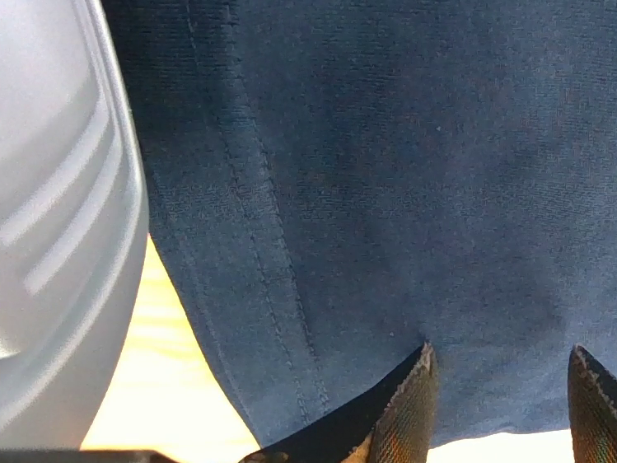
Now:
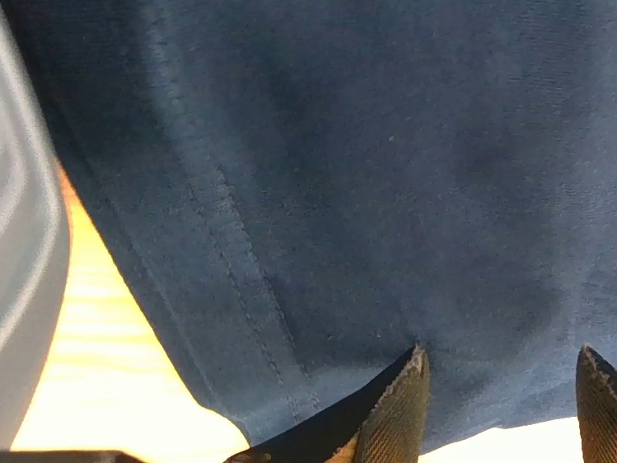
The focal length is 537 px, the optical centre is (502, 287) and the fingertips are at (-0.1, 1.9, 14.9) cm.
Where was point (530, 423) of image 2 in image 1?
[545, 430]
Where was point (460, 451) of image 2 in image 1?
[472, 453]
